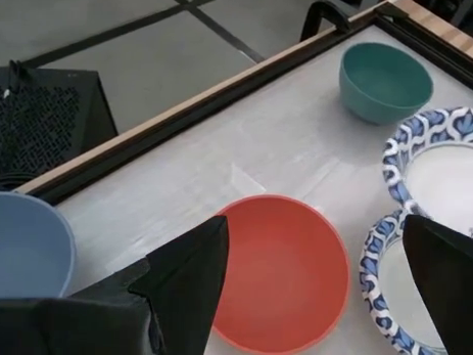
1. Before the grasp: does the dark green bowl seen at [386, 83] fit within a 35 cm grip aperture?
Yes
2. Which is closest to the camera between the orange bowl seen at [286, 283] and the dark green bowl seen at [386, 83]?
orange bowl
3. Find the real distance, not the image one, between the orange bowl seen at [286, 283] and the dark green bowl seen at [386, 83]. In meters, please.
0.411
